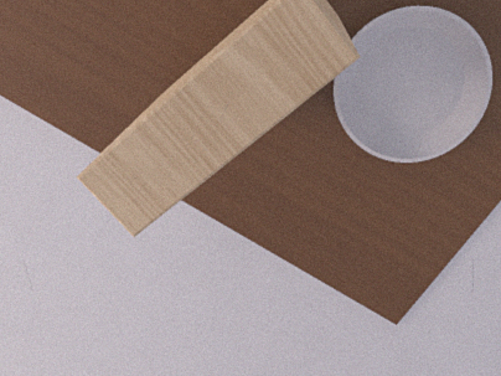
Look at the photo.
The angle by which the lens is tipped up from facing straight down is 20 degrees.
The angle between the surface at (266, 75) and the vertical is 90 degrees.
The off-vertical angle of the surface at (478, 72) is 37 degrees.
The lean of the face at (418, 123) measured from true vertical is 90 degrees.
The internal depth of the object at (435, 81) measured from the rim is 0.010 m.
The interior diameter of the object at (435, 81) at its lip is 0.060 m.
